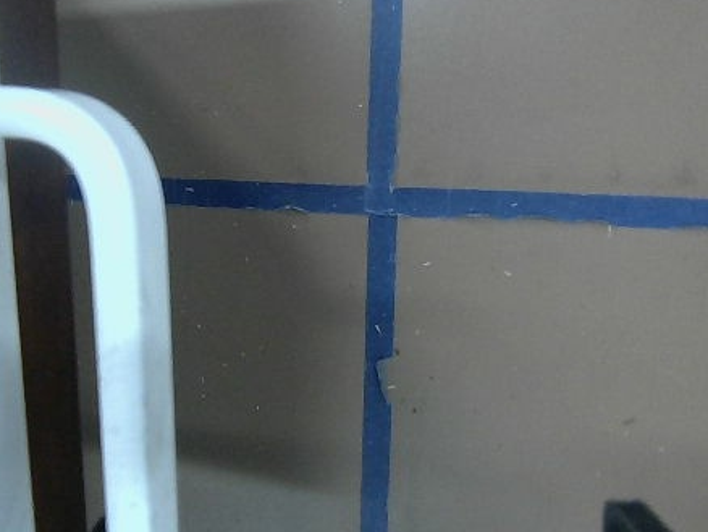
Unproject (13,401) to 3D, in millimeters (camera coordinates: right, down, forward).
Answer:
(-61, 24, 132)

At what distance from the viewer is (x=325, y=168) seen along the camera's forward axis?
25.3cm

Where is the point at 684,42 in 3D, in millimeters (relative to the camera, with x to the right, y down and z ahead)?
(98, -66, 223)

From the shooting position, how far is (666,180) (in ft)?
0.759

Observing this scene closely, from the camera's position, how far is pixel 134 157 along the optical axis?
0.346 ft

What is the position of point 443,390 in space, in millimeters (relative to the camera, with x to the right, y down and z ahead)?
(30, 42, 258)

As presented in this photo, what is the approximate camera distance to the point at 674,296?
0.237 meters

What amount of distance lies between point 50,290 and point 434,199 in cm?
13.5

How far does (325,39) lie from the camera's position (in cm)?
24.5

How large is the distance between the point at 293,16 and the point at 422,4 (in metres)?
0.043

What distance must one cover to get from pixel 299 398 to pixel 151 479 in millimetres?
159

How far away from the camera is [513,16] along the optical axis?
0.760 ft

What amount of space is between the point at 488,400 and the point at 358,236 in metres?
0.070

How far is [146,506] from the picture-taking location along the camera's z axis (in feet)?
0.367

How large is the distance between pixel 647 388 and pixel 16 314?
0.632ft

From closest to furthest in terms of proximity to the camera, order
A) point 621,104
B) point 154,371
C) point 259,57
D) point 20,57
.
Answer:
point 154,371, point 20,57, point 621,104, point 259,57

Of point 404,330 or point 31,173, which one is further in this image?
point 404,330

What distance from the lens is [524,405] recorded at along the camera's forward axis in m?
0.253

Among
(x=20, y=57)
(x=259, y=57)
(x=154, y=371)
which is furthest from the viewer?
(x=259, y=57)

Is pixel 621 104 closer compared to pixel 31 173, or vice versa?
pixel 31 173

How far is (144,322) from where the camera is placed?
0.107 m

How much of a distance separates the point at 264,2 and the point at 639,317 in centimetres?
15.9

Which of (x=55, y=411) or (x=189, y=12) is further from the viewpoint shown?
(x=189, y=12)
